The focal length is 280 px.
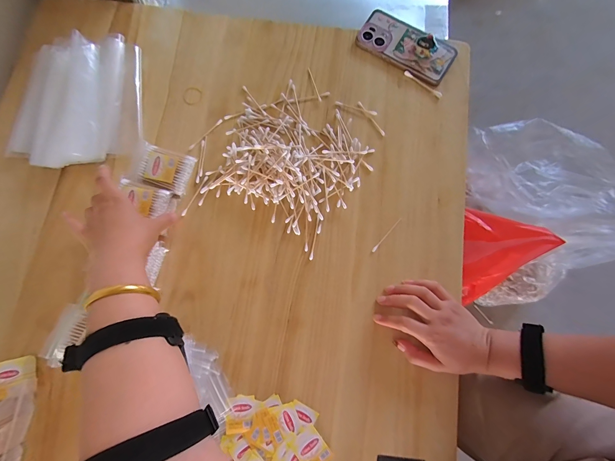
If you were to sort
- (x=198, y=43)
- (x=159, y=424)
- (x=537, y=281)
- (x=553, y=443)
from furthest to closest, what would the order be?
(x=537, y=281), (x=198, y=43), (x=553, y=443), (x=159, y=424)

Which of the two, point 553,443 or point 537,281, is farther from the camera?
point 537,281

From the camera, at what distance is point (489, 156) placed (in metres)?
0.742

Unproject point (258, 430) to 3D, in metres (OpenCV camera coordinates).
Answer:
(-0.065, 0.269, 0.375)

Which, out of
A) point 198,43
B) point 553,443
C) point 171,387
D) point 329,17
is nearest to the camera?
point 171,387

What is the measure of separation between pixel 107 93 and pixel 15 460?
1.724ft

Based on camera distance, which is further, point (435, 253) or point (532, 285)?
point (532, 285)

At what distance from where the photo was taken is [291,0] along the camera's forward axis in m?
0.685

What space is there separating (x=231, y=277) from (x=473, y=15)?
1466 millimetres

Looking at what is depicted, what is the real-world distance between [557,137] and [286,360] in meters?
0.848

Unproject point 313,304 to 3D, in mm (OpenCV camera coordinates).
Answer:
(9, 108, 408)

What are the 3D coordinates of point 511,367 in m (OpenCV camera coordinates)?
(0.247, 0.166, 0.338)

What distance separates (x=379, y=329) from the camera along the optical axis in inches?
15.70

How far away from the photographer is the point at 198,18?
0.497m

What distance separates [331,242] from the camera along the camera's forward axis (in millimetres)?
422

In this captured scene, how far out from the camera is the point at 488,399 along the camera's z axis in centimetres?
38.2

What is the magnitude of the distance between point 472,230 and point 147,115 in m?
0.678

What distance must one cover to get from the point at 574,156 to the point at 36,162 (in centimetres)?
112.2

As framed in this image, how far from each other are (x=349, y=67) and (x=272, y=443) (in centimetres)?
58.4

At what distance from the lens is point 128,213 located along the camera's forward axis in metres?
0.334

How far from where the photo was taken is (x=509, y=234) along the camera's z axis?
1.822 ft

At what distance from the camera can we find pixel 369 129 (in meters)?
0.455

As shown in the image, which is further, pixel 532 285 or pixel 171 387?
pixel 532 285
